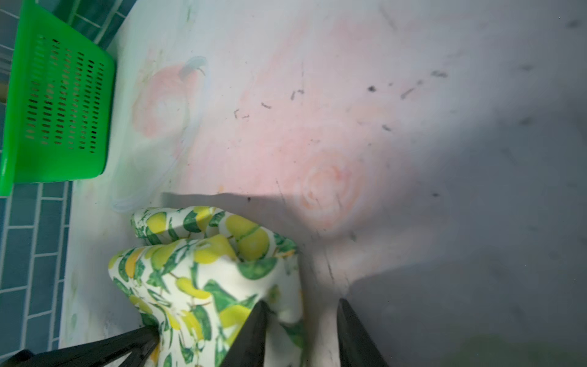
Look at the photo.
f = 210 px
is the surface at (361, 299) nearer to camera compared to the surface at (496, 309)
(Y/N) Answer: N
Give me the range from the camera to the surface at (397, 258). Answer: 87 mm
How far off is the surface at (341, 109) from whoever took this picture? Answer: 108 mm
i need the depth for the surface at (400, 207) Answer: 89 mm
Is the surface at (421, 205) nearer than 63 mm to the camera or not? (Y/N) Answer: N
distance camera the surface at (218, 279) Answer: 101 mm
